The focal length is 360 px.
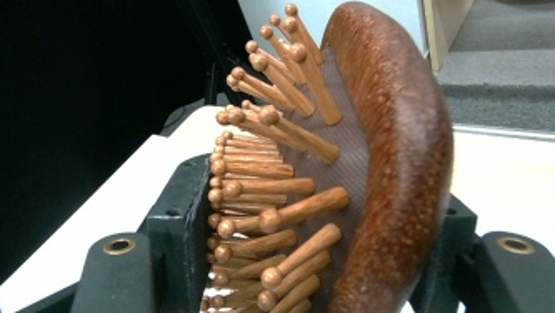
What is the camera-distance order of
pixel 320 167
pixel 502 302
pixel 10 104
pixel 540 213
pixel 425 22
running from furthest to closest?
1. pixel 425 22
2. pixel 10 104
3. pixel 540 213
4. pixel 320 167
5. pixel 502 302

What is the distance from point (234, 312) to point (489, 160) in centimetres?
30.6

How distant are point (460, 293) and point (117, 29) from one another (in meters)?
1.446

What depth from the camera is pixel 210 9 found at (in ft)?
4.345

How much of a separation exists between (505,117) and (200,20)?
3.469ft

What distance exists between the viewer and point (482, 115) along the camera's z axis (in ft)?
3.838

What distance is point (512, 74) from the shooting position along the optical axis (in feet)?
4.082

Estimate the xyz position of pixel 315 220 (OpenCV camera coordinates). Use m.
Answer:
(0.008, 0.014, 0.079)

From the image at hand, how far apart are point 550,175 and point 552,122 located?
0.969m

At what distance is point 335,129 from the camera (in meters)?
0.081

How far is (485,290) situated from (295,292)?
3.5 cm

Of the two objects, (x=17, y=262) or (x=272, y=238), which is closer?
(x=272, y=238)

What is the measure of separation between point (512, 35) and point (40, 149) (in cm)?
172.5

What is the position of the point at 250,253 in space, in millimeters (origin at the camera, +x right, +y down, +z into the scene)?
(-6, 22, 81)

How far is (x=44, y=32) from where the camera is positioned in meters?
1.110

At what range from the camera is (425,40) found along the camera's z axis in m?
1.302

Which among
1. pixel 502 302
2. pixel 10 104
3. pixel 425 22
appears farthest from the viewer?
pixel 425 22

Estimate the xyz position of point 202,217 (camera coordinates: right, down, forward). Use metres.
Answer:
(-0.017, 0.014, 0.080)

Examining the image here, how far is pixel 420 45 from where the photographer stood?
51.82 inches

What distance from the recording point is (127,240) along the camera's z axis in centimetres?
6.9

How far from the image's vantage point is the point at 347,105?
0.079 meters

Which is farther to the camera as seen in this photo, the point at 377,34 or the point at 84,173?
the point at 84,173

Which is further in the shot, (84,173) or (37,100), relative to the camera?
(84,173)
